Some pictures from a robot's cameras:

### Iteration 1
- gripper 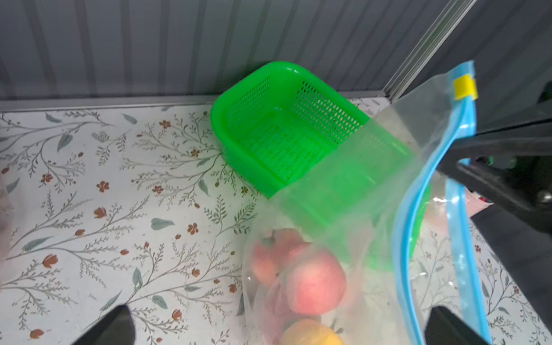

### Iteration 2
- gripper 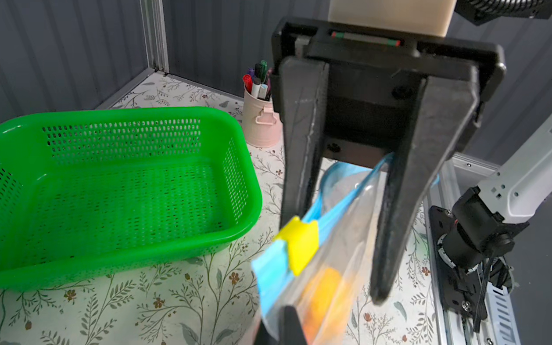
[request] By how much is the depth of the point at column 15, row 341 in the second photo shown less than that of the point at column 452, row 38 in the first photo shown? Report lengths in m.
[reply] 0.339 m
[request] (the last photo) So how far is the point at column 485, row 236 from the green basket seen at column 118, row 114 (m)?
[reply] 0.605 m
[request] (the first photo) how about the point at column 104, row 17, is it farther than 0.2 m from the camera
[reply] yes
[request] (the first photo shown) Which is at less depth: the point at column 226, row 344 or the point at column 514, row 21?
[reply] the point at column 226, row 344
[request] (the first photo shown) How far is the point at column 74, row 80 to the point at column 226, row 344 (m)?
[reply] 0.439 m
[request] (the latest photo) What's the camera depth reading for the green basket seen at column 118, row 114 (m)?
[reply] 0.494 m
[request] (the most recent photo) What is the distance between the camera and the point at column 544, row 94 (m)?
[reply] 0.605 m
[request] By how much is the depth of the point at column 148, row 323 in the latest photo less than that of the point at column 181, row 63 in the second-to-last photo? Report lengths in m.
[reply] 0.119 m
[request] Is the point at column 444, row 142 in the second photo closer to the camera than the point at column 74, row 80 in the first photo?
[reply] yes
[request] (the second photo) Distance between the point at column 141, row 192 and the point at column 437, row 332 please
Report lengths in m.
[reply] 0.516 m
